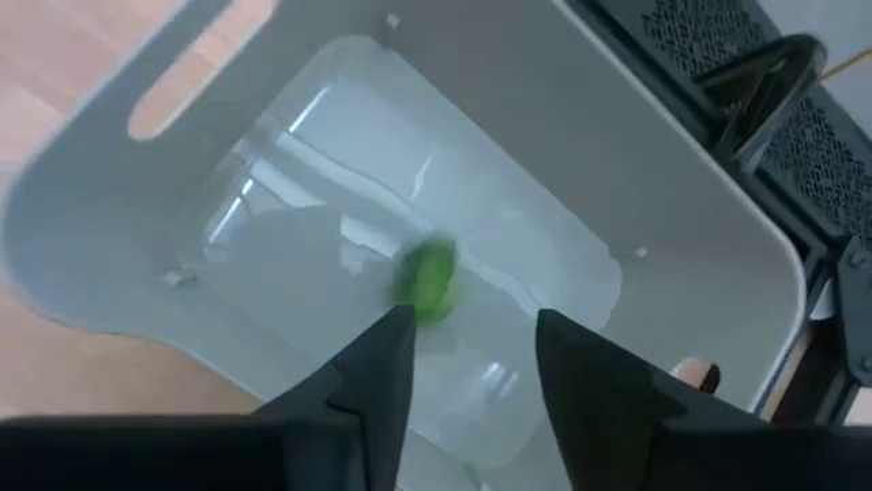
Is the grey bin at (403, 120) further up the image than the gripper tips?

yes

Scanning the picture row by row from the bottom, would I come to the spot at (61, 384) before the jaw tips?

yes

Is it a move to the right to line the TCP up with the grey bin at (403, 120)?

no

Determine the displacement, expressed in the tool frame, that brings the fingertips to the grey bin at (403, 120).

left: 25 mm, up: 40 mm, forward: 102 mm

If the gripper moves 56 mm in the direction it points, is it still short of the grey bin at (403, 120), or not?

yes

